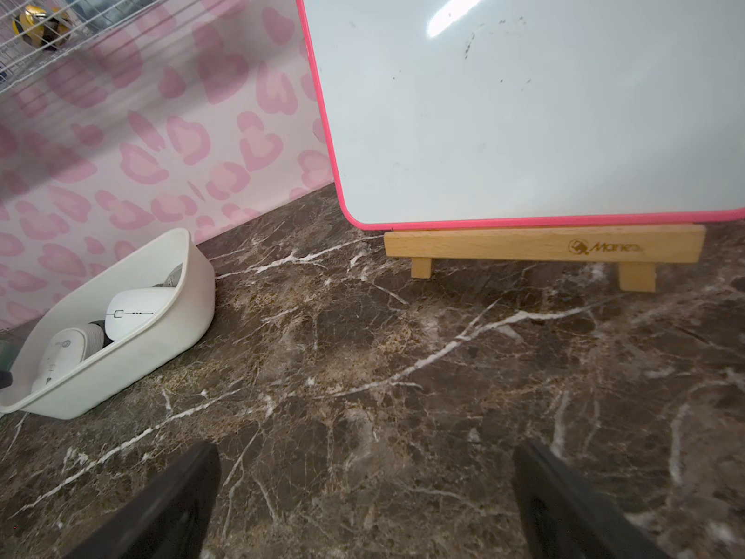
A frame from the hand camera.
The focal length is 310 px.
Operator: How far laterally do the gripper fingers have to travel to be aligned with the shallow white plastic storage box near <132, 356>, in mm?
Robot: left by 248
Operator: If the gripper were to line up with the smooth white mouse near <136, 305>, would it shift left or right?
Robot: left
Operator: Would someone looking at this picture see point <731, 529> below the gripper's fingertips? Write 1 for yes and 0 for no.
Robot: 1
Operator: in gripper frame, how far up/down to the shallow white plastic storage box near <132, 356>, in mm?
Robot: down by 130
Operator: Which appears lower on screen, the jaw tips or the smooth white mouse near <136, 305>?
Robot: the jaw tips
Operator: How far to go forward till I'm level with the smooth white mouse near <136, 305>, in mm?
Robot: 243
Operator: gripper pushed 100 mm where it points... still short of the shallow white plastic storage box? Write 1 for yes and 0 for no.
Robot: 1
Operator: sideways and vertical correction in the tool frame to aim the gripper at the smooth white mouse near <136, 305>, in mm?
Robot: left by 259 and down by 96
